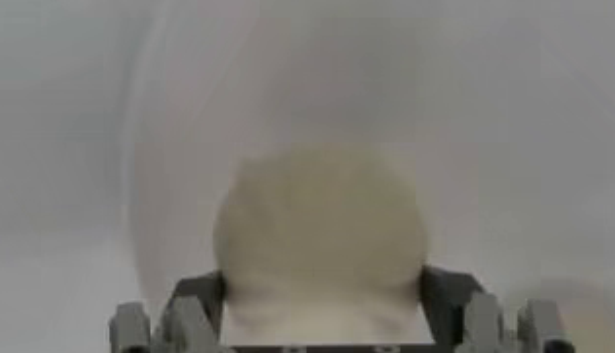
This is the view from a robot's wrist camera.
the depth at the plate near [604, 63]?
1) 405 millimeters
2) 257 millimeters
2
Could you work out the distance between the plate near [604, 63] and pixel [606, 203]?
1) 30 millimeters
2) 57 millimeters
2
What is the true 3D distance from pixel [18, 262] to pixel [71, 34]?
1) 201 millimeters
2) 97 millimeters
2
